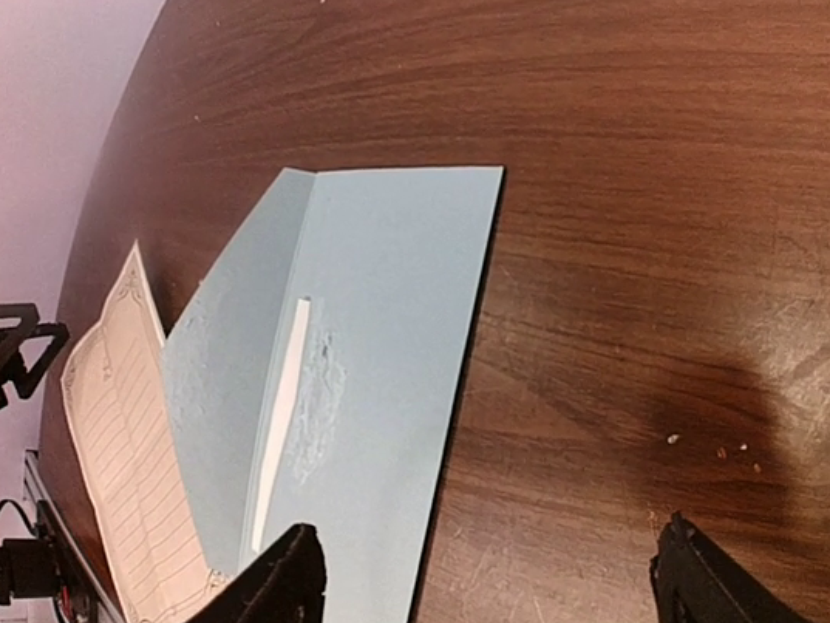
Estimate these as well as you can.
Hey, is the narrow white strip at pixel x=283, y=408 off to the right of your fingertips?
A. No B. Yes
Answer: A. No
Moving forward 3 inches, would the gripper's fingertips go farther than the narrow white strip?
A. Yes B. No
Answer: B. No
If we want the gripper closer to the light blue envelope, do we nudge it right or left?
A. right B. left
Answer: B. left
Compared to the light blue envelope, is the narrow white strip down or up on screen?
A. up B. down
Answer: B. down
